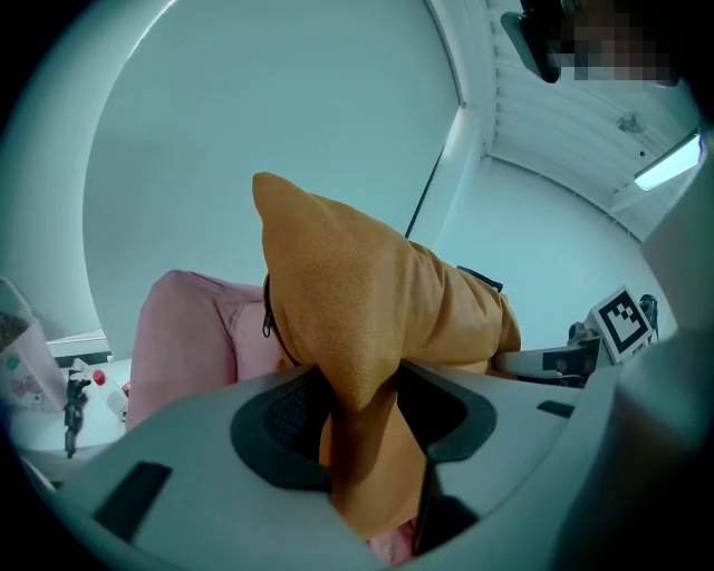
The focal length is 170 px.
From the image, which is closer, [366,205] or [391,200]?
[366,205]

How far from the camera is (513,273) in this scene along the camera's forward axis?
5.489 feet

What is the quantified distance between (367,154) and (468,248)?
191.8 centimetres

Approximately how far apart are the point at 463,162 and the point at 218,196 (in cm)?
172.2

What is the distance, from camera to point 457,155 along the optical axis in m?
1.15

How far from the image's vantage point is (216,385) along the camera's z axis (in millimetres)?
171

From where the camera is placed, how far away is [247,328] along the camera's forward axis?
21.6 cm

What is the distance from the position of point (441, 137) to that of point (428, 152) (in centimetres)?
27.9

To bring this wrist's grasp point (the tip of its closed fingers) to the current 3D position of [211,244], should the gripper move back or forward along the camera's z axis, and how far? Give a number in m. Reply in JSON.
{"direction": "forward", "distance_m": 0.273}

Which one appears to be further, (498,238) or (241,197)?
(498,238)

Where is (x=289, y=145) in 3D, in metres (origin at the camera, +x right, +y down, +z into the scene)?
(-0.211, -0.420, 0.408)

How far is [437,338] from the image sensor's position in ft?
0.36

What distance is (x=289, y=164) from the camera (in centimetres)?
44.5

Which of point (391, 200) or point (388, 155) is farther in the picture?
point (391, 200)

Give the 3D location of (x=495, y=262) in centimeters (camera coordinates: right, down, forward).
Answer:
(175.9, -25.1, 179.1)

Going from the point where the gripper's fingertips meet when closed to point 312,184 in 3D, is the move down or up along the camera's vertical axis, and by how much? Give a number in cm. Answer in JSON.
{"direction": "up", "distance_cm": 41.1}

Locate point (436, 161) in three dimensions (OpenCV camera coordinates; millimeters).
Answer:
(701, -1086, 1229)

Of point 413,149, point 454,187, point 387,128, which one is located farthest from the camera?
point 454,187

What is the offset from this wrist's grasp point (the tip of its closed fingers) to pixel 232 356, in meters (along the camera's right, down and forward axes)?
(-0.192, 0.056, 0.091)

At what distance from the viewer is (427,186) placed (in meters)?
1.32

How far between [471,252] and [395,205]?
1511 millimetres

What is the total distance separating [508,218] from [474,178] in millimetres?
685

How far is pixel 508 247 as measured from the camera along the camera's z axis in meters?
1.69

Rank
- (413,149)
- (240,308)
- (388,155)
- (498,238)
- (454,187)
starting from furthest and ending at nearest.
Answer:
(498,238)
(454,187)
(413,149)
(388,155)
(240,308)

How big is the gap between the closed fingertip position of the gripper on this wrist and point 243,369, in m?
0.22

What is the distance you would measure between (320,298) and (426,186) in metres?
1.64

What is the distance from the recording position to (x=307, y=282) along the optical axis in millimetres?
77
